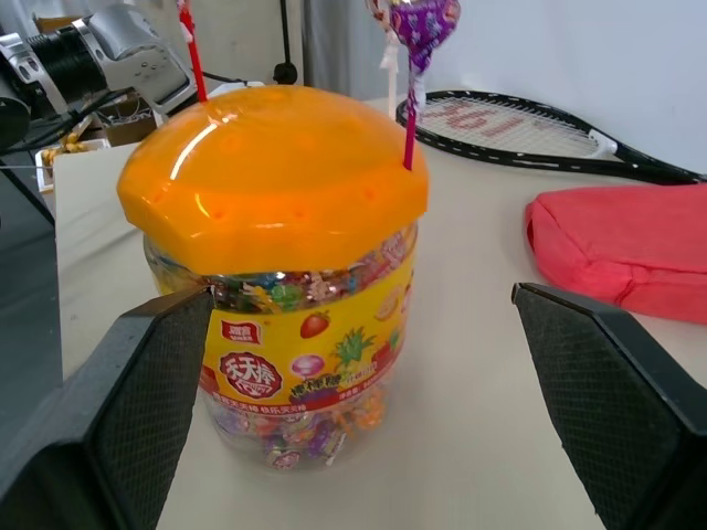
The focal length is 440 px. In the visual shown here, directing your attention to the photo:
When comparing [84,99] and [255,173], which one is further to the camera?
[84,99]

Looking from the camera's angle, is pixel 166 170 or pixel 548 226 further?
pixel 548 226

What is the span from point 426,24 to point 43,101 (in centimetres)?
33.9

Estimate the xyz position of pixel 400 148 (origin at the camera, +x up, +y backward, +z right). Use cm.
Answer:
(5.0, -18.6, 2.4)

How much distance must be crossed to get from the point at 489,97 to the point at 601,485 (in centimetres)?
84.8

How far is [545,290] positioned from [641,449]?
0.038m

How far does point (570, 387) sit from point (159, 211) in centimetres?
15.1

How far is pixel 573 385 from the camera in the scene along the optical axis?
78mm

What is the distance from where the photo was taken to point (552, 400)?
0.282 feet

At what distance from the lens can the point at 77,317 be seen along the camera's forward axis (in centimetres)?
37.9

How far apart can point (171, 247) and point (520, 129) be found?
657 millimetres

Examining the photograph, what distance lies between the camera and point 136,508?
0.205 ft

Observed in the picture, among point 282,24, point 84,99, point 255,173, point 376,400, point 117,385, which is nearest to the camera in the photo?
point 117,385

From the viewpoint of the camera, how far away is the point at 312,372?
0.206 metres

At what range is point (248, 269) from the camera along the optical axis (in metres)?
0.168

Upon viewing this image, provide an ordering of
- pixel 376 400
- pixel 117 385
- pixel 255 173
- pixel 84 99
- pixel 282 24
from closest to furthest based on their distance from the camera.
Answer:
1. pixel 117 385
2. pixel 255 173
3. pixel 376 400
4. pixel 84 99
5. pixel 282 24

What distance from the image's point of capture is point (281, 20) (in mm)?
1100

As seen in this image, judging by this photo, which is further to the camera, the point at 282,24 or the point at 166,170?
the point at 282,24

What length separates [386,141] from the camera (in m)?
0.185

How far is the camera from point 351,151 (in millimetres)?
176

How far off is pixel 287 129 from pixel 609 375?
0.492ft

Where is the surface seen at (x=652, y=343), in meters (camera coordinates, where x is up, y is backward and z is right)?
(-0.013, -0.068, 0.049)

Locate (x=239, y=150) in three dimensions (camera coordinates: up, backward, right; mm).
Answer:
(46, -174, -42)
